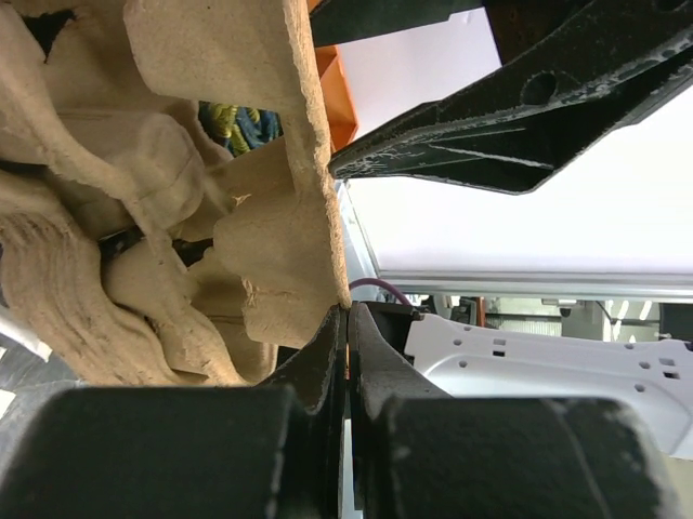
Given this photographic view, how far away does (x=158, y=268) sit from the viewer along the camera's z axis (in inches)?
6.13

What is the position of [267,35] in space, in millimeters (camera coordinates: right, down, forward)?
(-22, -58, 108)

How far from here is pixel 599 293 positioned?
0.633m

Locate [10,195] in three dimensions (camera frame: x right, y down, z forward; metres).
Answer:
(-0.102, -0.020, 0.125)

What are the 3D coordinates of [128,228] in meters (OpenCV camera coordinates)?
(-0.087, -0.013, 0.163)

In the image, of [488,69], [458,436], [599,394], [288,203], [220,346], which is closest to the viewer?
[458,436]

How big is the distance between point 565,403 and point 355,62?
500 millimetres

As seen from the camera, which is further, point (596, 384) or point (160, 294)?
point (596, 384)

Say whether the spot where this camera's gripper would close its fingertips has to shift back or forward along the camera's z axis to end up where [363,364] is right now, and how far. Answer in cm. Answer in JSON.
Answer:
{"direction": "back", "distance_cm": 5.8}

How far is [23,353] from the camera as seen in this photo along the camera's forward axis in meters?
0.206

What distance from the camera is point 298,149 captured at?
0.124 metres

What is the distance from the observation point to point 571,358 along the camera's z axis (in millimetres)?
289

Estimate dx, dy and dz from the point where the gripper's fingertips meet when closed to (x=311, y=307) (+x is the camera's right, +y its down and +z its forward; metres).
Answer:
(-0.013, -0.002, 0.006)

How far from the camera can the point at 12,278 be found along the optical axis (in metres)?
0.159

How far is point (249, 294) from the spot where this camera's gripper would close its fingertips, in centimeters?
4.3

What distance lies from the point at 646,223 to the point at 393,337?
0.426 metres

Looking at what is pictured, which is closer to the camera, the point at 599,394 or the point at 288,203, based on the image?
the point at 288,203

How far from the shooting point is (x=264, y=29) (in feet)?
0.353

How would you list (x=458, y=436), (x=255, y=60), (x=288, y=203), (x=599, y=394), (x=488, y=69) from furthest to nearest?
1. (x=488, y=69)
2. (x=599, y=394)
3. (x=288, y=203)
4. (x=255, y=60)
5. (x=458, y=436)

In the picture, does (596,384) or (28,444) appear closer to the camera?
(28,444)

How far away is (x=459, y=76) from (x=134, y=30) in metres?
0.408

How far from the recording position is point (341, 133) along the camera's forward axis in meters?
0.503

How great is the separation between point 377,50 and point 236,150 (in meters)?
0.256

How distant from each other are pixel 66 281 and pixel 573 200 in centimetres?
56.1

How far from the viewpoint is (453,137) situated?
5.54 inches

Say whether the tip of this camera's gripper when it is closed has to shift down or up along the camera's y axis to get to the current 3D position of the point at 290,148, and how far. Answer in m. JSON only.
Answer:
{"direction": "up", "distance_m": 0.052}

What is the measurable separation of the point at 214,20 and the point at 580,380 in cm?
28.9
